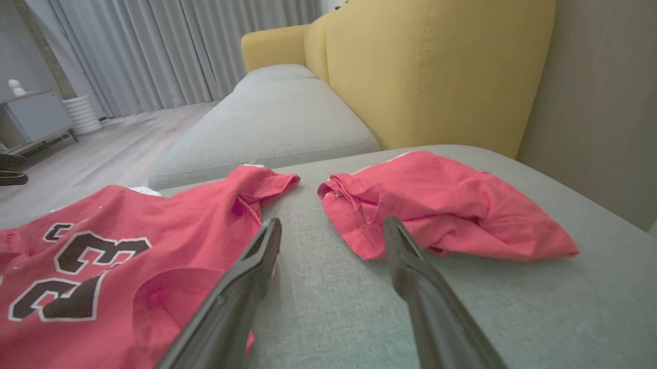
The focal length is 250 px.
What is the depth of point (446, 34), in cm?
44.7
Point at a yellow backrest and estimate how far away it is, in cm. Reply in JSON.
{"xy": [434, 64], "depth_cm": 47.5}
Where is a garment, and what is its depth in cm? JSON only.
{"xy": [466, 214], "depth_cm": 19.1}
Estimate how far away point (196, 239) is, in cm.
20.7
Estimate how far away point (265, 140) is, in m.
0.584
